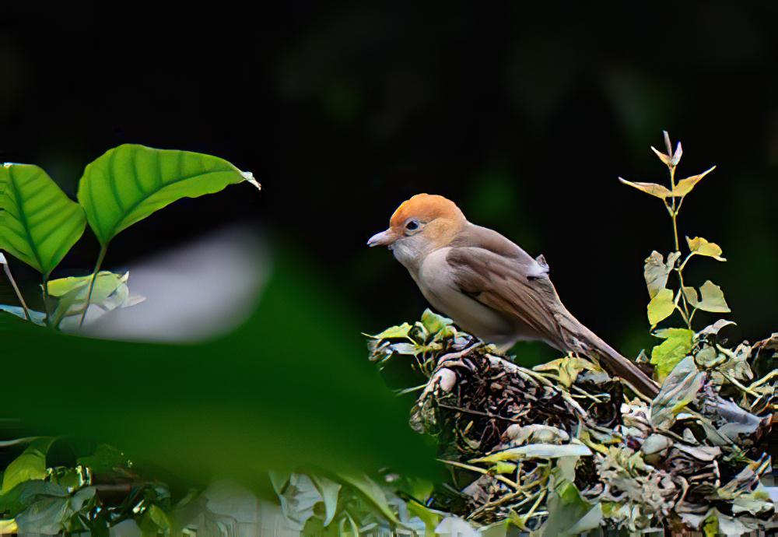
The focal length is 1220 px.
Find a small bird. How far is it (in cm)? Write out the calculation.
Position in the image: (491, 285)
Opposite edges: (393, 217), (654, 394)
Apparent size = sqrt((654 - 393)^2 + (394 - 217)^2) = 315 px
True size: about 18.1 cm
Distance = focal length * true size / apparent size = 1220 * 18.1 / 315 = 70.1 cm
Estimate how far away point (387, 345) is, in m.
0.541
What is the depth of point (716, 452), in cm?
44.2
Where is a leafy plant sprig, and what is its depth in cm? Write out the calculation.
Position in the image: (671, 264)
Opposite edges: (665, 131), (688, 328)
Apparent size = sqrt((688 - 665)^2 + (328 - 131)^2) = 198 px
True size: about 8.7 cm
Distance = focal length * true size / apparent size = 1220 * 8.7 / 198 = 53.6 cm
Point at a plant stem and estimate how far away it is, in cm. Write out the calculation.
Position in the image: (675, 237)
Opposite edges: (671, 166), (689, 328)
Apparent size = sqrt((689 - 671)^2 + (328 - 166)^2) = 163 px
True size: about 7.2 cm
Distance = focal length * true size / apparent size = 1220 * 7.2 / 163 = 53.9 cm
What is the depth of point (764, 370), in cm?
51.8
